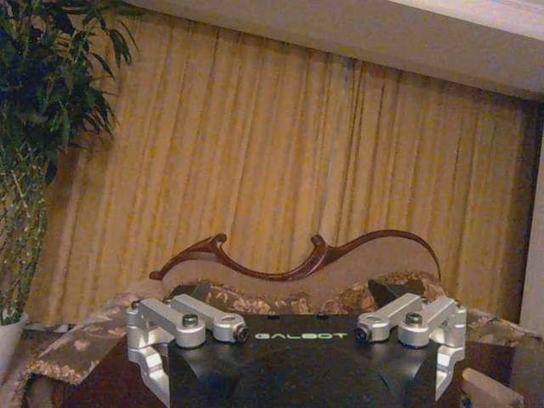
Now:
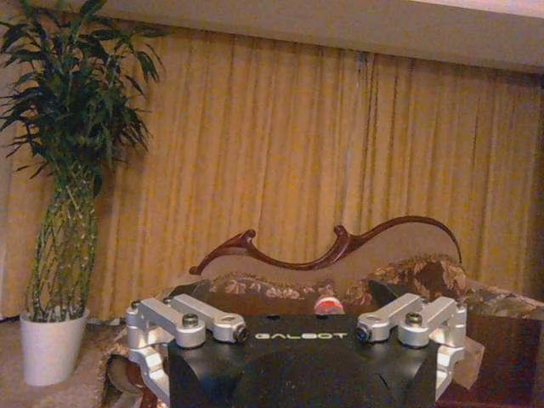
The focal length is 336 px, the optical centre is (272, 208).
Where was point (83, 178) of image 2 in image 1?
[33, 162]
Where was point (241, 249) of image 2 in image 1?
[210, 254]
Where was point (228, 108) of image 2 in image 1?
[207, 103]
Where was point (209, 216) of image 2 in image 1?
[178, 217]
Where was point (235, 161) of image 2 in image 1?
[211, 161]
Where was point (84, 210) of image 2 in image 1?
[32, 199]
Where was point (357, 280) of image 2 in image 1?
[333, 294]
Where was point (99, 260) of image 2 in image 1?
[49, 258]
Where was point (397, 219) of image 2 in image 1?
[378, 232]
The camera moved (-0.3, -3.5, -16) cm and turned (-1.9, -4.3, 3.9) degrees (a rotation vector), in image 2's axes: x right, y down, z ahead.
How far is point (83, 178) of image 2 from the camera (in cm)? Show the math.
In image 1: (33, 162)
Lens distortion: small
With the camera's turn undone = (33, 162) rotated by (1.9, 4.3, -3.9) degrees = (65, 168)
Shift in x = 65 - 83 = -18 px
Pixels from centre = 65 - 272 = -207 px
Depth = (focal length · move right - pixels from centre · move ahead) / shift = (336 · (-0.3) - (-207) · (-16)) / (-18) = (-100.8 - 3312) / (-18) = -3412.8 / (-18) = 189.6 cm
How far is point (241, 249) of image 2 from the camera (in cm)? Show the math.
In image 1: (210, 254)
Lens distortion: small
With the camera's turn undone = (210, 254) rotated by (1.9, 4.3, -3.9) degrees = (239, 245)
Shift in y = 245 - 249 = -4 px, too small to triangulate
Depth ≈ 204.9 cm
